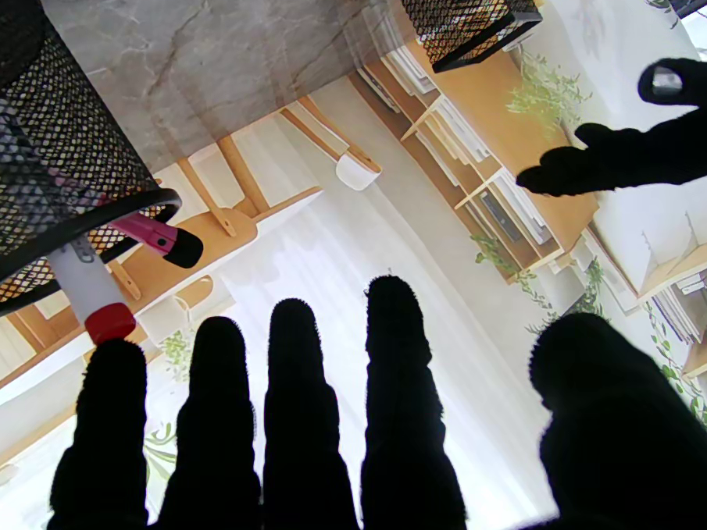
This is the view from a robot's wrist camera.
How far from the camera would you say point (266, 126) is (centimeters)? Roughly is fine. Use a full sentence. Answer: Point (266, 126) is at a depth of 51 centimeters.
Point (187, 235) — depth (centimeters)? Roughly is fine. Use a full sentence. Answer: From the lens, point (187, 235) is about 19 centimeters away.
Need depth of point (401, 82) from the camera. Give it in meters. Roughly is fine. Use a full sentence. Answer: The range from the camera to point (401, 82) is 0.58 meters.
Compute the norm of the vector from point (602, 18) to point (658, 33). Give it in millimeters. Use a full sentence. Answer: The direct distance between point (602, 18) and point (658, 33) works out to 140 millimeters.
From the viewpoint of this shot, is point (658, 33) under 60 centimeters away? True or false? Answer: false
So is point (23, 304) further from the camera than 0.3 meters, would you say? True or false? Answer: false
